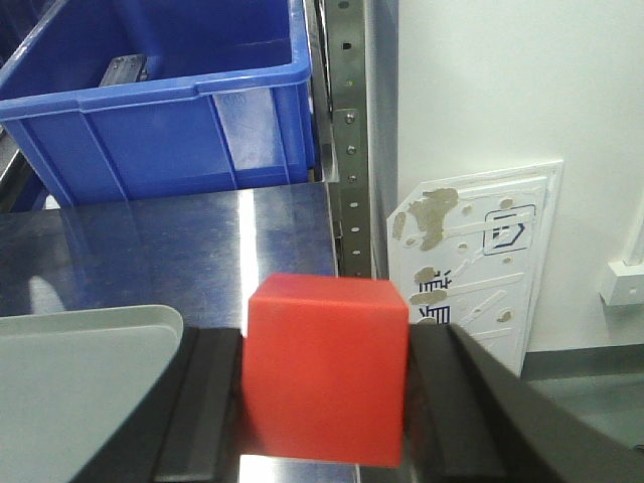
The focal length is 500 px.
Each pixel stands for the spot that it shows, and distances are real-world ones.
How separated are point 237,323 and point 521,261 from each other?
2.450ft

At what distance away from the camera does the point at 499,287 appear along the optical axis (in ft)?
3.379

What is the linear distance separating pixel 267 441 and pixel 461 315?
1.015 meters

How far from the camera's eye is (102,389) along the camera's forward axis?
36.1 centimetres

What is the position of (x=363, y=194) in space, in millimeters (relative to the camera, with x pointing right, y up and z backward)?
(66, 50, -787)

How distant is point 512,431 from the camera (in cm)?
7.2

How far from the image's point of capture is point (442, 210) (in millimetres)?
897

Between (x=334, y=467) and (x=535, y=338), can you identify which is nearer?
(x=334, y=467)

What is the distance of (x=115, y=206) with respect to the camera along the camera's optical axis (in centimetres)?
56.3

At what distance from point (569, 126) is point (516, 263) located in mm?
296

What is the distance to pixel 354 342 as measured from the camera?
3.75 inches

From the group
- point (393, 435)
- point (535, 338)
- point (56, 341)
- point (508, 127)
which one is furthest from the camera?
point (535, 338)

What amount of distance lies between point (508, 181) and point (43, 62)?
744mm

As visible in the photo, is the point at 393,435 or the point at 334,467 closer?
the point at 393,435

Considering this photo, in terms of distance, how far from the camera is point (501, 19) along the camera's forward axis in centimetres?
71.3

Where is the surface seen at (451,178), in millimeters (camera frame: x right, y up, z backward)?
(225, 83, -865)

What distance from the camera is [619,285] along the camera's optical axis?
1.038 meters
